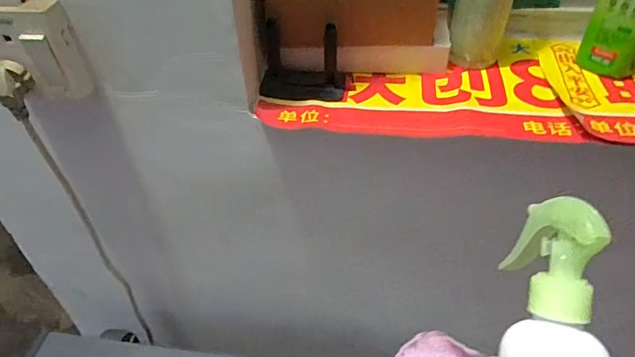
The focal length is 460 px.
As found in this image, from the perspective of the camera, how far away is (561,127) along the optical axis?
1.405 feet

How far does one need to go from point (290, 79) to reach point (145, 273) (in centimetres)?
39.1

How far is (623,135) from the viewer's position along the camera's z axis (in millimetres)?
413

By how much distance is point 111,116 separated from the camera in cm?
49.2

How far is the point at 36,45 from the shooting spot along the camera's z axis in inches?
15.96

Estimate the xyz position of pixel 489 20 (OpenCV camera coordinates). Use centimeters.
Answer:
(17.1, -15.8, 46.6)

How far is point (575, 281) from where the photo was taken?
0.818ft

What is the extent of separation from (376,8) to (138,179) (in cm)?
33.4

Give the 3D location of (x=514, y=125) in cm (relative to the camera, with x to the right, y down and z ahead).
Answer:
(18.6, -5.0, 43.9)

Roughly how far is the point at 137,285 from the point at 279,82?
413 mm

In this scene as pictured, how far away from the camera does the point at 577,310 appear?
24.7 centimetres

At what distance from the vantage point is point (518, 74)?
49.1 cm

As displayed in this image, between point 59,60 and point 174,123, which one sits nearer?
point 59,60

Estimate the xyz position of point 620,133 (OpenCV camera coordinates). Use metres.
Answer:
(0.270, -0.040, 0.416)

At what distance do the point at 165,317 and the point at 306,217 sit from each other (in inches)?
13.69

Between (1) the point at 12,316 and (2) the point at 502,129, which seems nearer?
(2) the point at 502,129

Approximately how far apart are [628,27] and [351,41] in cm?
26.0

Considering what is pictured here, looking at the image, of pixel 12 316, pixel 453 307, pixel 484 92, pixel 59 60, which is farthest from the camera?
pixel 12 316

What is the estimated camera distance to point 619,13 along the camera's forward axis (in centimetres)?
44.0

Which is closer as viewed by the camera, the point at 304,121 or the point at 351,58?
the point at 304,121

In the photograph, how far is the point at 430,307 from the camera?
660 mm

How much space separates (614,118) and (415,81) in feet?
0.616

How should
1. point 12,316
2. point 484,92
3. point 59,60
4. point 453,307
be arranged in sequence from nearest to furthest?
point 59,60 < point 484,92 < point 453,307 < point 12,316
